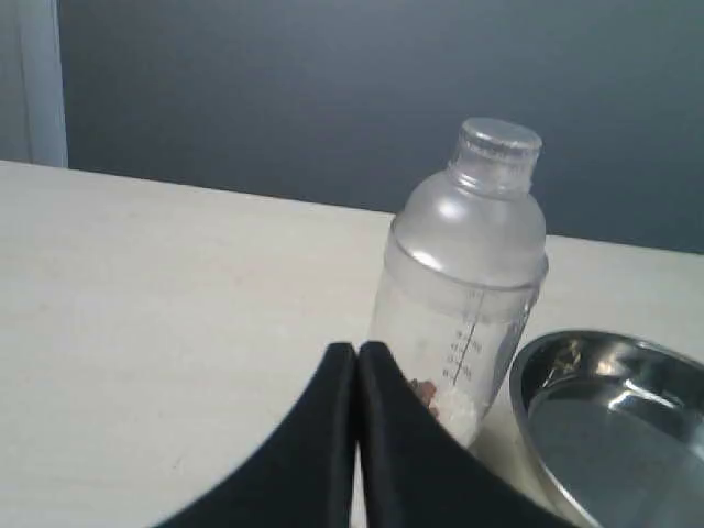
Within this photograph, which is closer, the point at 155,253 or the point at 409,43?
the point at 155,253

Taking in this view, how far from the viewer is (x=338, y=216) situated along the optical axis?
68.1cm

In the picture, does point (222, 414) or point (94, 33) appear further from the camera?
point (94, 33)

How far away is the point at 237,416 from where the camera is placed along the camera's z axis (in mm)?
371

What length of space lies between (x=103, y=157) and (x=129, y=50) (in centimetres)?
19.2

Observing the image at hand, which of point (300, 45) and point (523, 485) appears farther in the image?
point (300, 45)

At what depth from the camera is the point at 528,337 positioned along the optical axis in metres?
0.517

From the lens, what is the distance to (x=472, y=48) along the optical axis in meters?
0.901

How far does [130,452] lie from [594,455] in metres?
0.321

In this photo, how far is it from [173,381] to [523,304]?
25.1cm

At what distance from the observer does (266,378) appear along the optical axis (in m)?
0.407

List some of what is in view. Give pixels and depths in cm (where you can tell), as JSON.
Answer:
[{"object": "steel dish", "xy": [528, 375], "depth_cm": 43.1}, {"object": "shaker bottle", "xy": [468, 270]}]

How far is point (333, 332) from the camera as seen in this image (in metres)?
0.472

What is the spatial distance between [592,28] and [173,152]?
734 millimetres

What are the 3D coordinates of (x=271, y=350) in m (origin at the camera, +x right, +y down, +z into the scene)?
(-0.064, 0.089, 0.436)

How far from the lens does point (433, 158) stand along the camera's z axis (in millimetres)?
988

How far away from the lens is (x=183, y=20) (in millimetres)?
847

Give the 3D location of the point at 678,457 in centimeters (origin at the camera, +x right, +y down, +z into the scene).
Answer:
(25.0, 16.5, 41.6)
